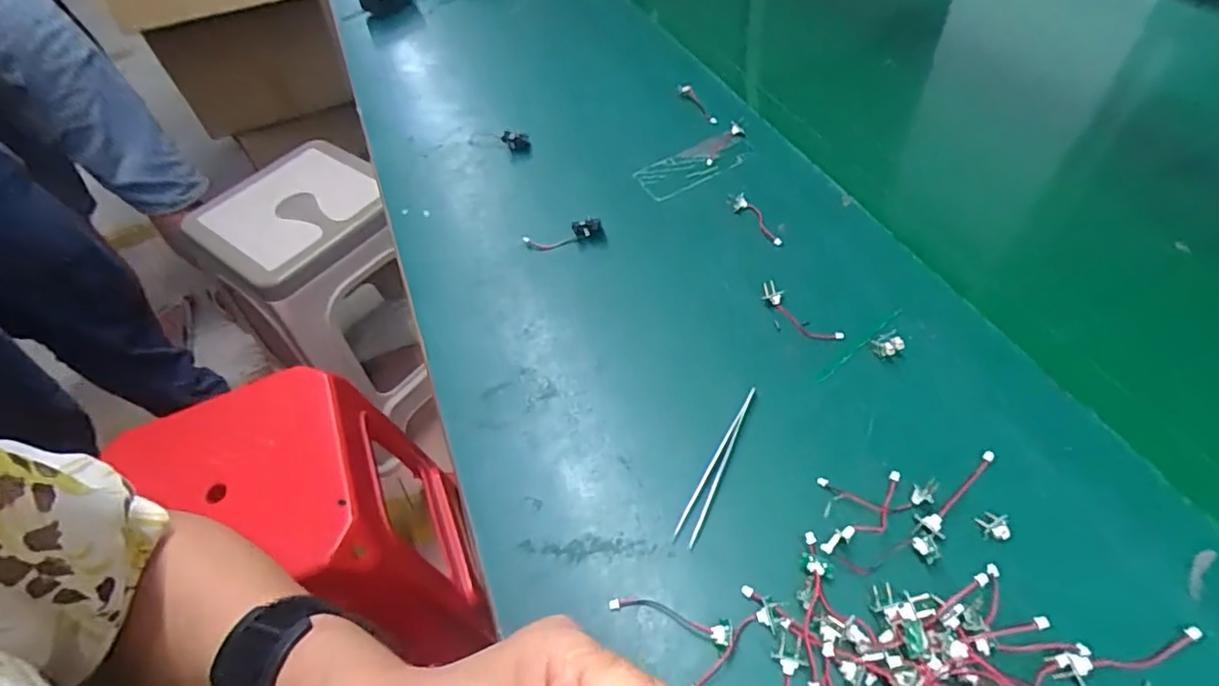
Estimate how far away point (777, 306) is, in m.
0.39
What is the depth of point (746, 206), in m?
0.45
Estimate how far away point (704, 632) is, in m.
0.29
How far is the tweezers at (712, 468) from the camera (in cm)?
34.4
